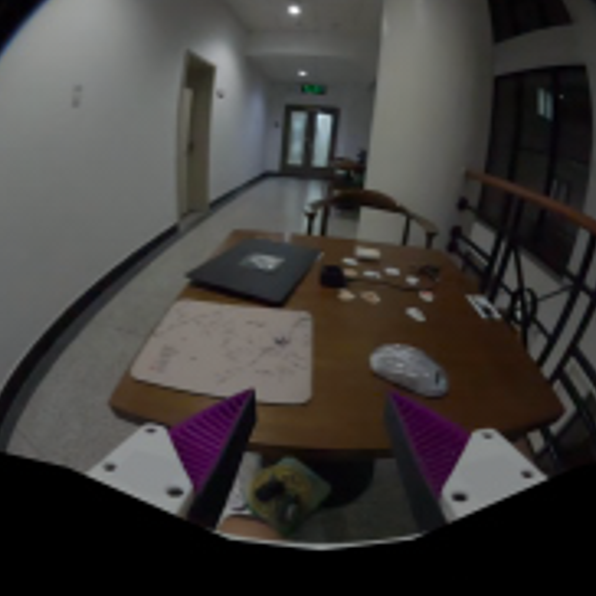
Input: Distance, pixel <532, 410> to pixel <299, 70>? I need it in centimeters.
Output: About 639.3cm.
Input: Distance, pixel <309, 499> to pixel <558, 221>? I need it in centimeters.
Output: About 501.0cm.
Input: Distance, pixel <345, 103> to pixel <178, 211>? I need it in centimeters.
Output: About 527.2cm.
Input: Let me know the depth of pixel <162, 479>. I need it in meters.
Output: Looks like 0.072m.
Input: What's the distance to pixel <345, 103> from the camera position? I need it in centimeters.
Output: Around 574.7cm.
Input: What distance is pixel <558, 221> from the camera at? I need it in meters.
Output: The depth is 2.974m.
